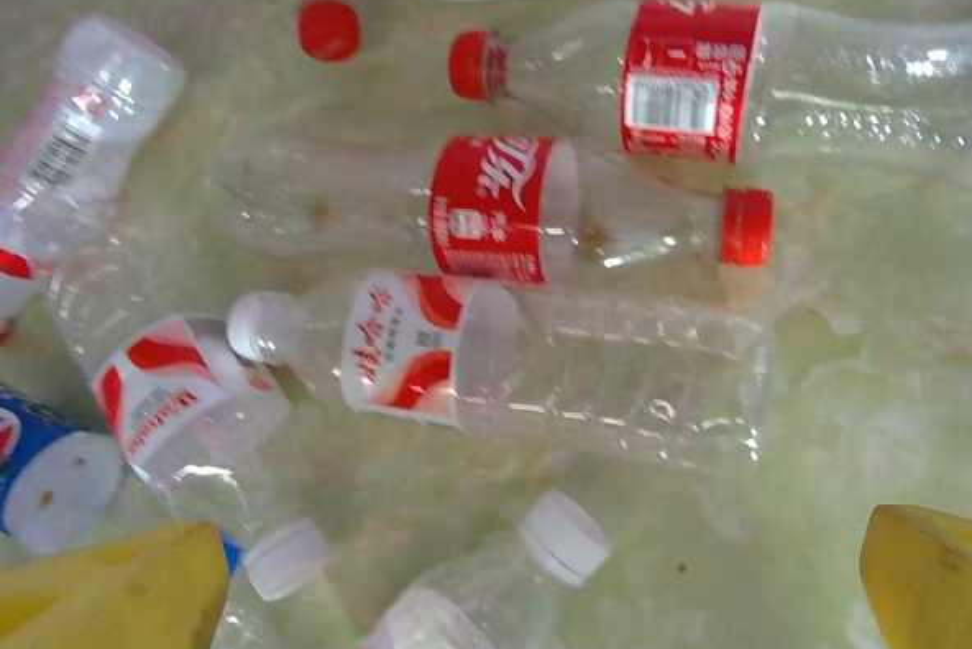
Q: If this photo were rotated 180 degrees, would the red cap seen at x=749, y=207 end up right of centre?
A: no
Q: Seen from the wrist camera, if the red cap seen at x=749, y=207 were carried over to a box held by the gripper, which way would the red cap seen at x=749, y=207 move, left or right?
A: left
